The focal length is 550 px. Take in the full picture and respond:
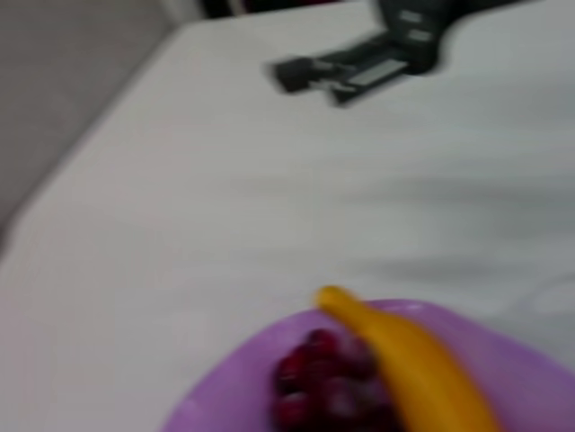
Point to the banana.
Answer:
(413,369)

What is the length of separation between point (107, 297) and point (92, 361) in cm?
5.7

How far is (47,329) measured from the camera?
0.428 metres

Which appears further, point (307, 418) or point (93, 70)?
point (93, 70)

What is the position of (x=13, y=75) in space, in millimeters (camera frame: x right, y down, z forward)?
(-273, -146, 564)

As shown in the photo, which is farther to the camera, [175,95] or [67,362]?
[175,95]

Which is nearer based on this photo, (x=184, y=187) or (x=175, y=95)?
(x=184, y=187)

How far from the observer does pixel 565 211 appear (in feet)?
1.118

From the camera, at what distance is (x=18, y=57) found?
56.7 centimetres

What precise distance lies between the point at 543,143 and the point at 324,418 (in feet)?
0.890

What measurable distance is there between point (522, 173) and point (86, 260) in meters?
0.350

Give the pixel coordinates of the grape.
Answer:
(323,382)

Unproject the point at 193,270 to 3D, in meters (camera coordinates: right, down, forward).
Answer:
(-0.067, 0.040, 0.416)

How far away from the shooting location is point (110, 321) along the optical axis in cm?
40.9

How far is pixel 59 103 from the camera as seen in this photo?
2.009 feet

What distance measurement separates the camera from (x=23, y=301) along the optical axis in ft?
1.518

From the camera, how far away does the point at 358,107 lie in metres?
0.491

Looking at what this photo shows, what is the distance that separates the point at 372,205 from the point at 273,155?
0.122 meters

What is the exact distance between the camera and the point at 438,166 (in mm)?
404
